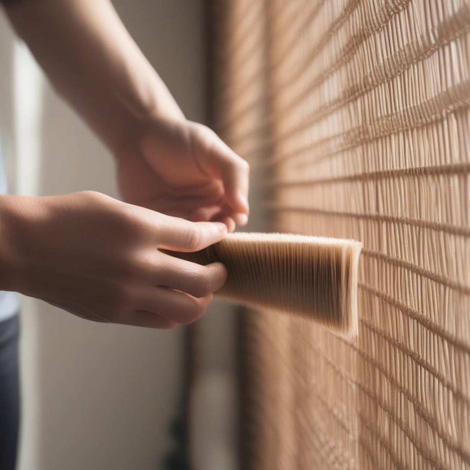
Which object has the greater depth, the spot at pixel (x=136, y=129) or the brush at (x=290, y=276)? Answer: the spot at pixel (x=136, y=129)
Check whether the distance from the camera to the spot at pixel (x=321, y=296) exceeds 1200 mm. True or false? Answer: false
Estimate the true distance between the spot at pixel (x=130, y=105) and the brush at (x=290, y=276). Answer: 265 mm
